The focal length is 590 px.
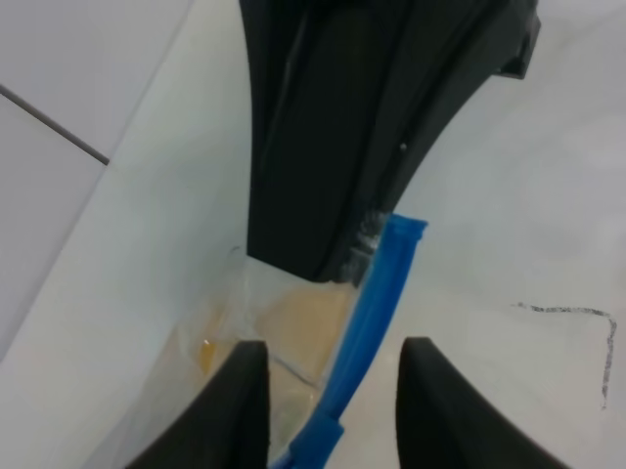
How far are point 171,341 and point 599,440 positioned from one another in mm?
256

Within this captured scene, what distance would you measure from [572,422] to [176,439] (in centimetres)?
22.5

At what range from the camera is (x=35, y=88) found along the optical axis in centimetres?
44.3

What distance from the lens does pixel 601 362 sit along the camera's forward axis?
266mm

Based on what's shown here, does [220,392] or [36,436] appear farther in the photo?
[36,436]

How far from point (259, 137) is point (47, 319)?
1.335 feet

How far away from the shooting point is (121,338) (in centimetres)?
41.5

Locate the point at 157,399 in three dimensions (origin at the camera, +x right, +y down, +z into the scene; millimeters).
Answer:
(-101, 102, 377)

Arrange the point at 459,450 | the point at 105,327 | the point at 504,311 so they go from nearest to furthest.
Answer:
the point at 459,450 → the point at 504,311 → the point at 105,327

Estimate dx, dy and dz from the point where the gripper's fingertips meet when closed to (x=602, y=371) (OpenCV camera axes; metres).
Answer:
(0.122, 0.029, 0.140)

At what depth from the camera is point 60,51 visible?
450mm

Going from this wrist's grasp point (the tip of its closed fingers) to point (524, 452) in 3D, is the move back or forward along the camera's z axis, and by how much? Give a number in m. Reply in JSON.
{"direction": "back", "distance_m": 0.043}

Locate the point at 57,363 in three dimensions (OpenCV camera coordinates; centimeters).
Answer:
(-18.8, 9.1, 43.2)

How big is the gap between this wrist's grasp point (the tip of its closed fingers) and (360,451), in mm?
209

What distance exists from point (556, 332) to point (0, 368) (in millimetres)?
400

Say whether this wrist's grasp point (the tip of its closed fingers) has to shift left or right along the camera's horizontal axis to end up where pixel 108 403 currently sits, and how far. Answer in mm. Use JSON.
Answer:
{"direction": "left", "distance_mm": 142}

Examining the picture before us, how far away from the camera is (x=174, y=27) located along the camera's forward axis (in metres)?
0.53

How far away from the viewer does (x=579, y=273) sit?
0.29m

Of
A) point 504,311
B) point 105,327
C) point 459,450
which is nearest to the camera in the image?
point 459,450

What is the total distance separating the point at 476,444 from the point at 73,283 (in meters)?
0.43

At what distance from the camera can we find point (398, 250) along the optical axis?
0.11 metres

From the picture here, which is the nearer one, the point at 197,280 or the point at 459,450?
the point at 459,450

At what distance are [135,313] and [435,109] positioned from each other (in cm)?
35.0

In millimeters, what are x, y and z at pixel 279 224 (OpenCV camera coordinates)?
(-7, -3, 111)

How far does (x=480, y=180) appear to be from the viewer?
0.34 metres

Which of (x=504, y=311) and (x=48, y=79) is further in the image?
(x=48, y=79)

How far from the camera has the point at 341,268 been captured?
4.35 inches
